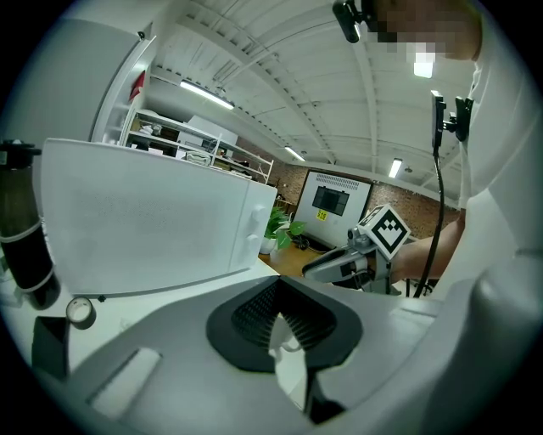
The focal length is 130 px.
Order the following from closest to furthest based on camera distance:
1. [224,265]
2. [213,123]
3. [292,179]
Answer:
[224,265] → [213,123] → [292,179]

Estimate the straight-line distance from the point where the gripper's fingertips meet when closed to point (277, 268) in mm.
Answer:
402

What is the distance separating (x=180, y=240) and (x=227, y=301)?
191mm

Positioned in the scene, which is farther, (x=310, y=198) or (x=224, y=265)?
(x=310, y=198)

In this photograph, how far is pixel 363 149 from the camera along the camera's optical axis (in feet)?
9.424

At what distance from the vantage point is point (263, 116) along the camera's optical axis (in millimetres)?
3015

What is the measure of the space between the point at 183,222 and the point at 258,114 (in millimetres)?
3920

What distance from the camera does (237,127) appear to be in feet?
11.069

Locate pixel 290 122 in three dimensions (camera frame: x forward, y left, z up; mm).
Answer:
(2989, -450, 2524)

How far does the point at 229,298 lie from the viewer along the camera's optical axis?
2.59 inches

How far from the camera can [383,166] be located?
3187 mm

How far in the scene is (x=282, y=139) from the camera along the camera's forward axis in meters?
4.153

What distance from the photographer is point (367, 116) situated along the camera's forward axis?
1.742m

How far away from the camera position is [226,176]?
221 millimetres

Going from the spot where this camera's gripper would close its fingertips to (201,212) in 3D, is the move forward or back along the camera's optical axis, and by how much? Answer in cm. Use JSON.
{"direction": "forward", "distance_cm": 9.9}

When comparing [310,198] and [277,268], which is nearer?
[277,268]

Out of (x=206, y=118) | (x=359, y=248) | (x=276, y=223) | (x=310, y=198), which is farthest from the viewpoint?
(x=206, y=118)

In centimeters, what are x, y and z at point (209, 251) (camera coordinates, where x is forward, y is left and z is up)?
(24.6, 13.5, -7.4)

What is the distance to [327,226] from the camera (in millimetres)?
742

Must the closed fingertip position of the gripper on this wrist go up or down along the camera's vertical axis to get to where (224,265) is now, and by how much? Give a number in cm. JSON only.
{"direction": "down", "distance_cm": 6.6}

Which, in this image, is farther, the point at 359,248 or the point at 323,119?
the point at 323,119

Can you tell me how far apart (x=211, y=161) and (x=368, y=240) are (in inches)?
128.77

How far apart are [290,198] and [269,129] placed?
2487 millimetres

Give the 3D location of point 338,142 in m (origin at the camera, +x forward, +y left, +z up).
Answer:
(3.116, -1.846, 2.107)

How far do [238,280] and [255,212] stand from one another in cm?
18.9

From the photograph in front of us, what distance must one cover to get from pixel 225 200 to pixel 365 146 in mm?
3992

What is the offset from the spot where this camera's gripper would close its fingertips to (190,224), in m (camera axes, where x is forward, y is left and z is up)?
(0.091, 0.153, 0.039)
